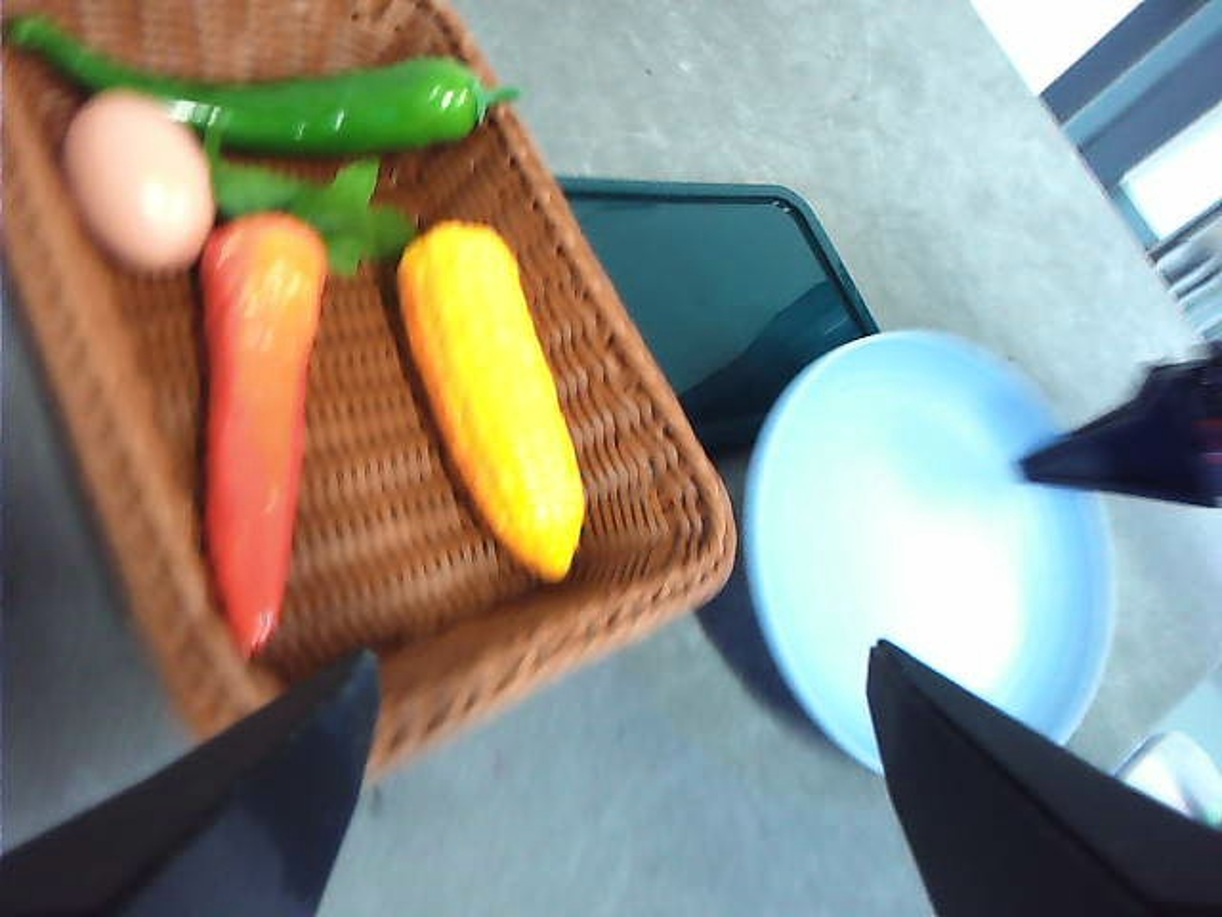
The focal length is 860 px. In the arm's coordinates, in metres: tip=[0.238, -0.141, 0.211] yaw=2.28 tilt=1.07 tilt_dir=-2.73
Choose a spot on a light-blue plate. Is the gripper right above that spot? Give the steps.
Light-blue plate: at (917, 537)
Going straight down, the gripper lands at: (326, 903)
Error right in the image ≈ 0.247 m
Error up in the image ≈ 0.177 m
Image right, in the arm's axes = (cos(yaw), sin(yaw)) = (cos(2.28), sin(2.28)) = (-0.651, 0.759)
Image up, in the arm's axes = (-sin(yaw), cos(yaw)) = (-0.759, -0.651)
Move = error right × image right + error up × image up = 0.247 × (-0.651, 0.759) + 0.177 × (-0.759, -0.651) = (-0.295, 0.072) m
Goal = tip + move = (0.238, -0.141) + (-0.295, 0.072) = (-0.057, -0.069) m
Distance to move = √((-0.295)² + 0.072²) = 0.304 m
Lined up (within 0.02 m)? 0.304 ≥ 0.02, so no
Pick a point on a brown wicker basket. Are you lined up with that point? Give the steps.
Brown wicker basket: at (640, 449)
Going straight down, the gripper lands at: (326, 903)
Error right in the image ≈ 0.077 m
Error up in the image ≈ 0.157 m
Image right, in the arm's axes = (cos(yaw), sin(yaw)) = (cos(2.28), sin(2.28)) = (-0.651, 0.759)
Image up, in the arm's axes = (-sin(yaw), cos(yaw)) = (-0.759, -0.651)
Move = error right × image right + error up × image up = 0.077 × (-0.651, 0.759) + 0.157 × (-0.759, -0.651) = (-0.169, -0.044) m
Goal = tip + move = (0.238, -0.141) + (-0.169, -0.044) = (0.069, -0.185) m
Distance to move = √((-0.169)² + (-0.044)²) = 0.175 m
Lined up (within 0.02 m)? 0.175 ≥ 0.02, so no
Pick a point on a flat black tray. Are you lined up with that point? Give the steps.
Flat black tray: at (707, 287)
Going straight down, the gripper lands at: (326, 903)
Error right in the image ≈ 0.144 m
Error up in the image ≈ 0.323 m
Image right, in the arm's axes = (cos(yaw), sin(yaw)) = (cos(2.28), sin(2.28)) = (-0.651, 0.759)
Image up, in the arm's axes = (-sin(yaw), cos(yaw)) = (-0.759, -0.651)
Move = error right × image right + error up × image up = 0.144 × (-0.651, 0.759) + 0.323 × (-0.759, -0.651) = (-0.339, -0.101) m
Goal = tip + move = (0.238, -0.141) + (-0.339, -0.101) = (-0.101, -0.242) m
Distance to move = √((-0.339)² + (-0.101)²) = 0.354 m
Lined up (within 0.02 m)? 0.354 ≥ 0.02, so no
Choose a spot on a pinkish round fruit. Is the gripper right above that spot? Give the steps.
Pinkish round fruit: at (140, 176)
Going straight down, the gripper lands at: (326, 903)
Error right in the image ≈ -0.113 m
Error up in the image ≈ 0.193 m
Image right, in the arm's axes = (cos(yaw), sin(yaw)) = (cos(2.28), sin(2.28)) = (-0.651, 0.759)
Image up, in the arm's axes = (-sin(yaw), cos(yaw)) = (-0.759, -0.651)
Move = error right × image right + error up × image up = -0.113 × (-0.651, 0.759) + 0.193 × (-0.759, -0.651) = (-0.073, -0.211) m
Goal = tip + move = (0.238, -0.141) + (-0.073, -0.211) = (0.165, -0.352) m
Distance to move = √((-0.073)² + (-0.211)²) = 0.223 m
Lined up (within 0.02 m)? 0.223 ≥ 0.02, so no
